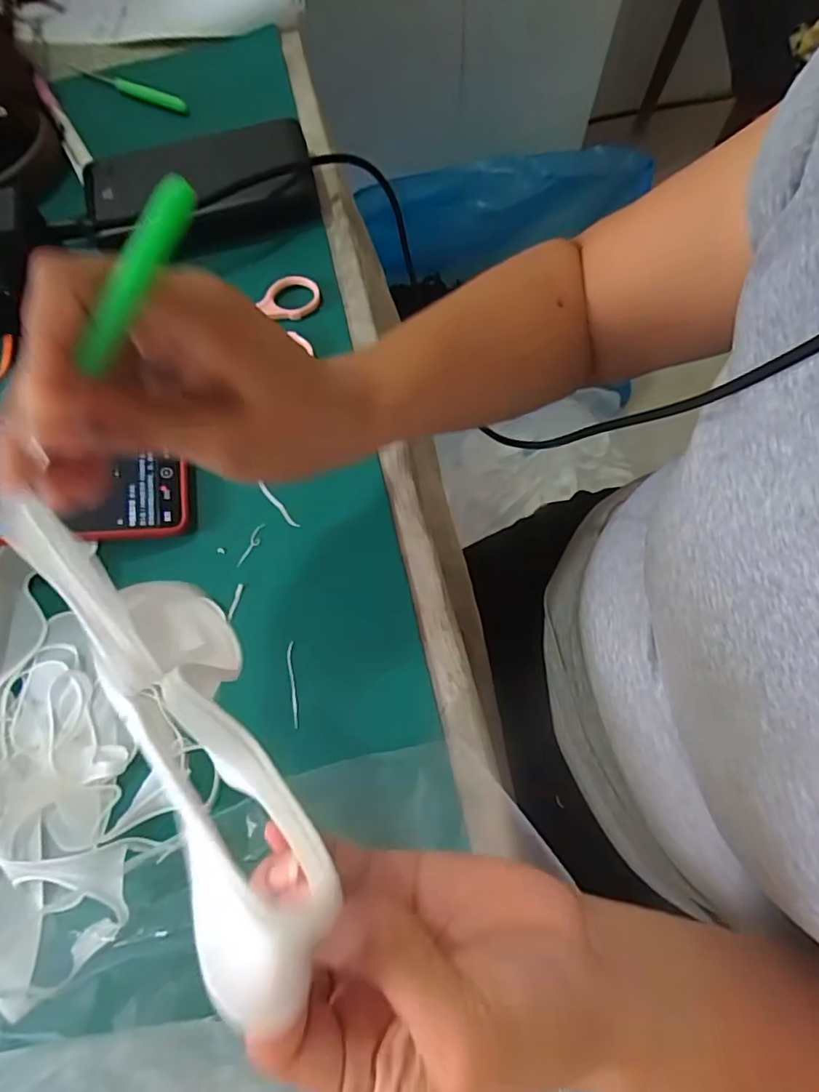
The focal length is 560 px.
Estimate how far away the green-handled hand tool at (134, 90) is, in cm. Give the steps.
Opposite edges: (79, 73), (189, 109)
Real size across the line of sight ≈ 8.7 cm
Size in the image = √((189 - 79)² + (109 - 73)²) = 116 px
Depth = focal length × real size / size in the image = 560 × 8.7 / 116 = 42.0 cm
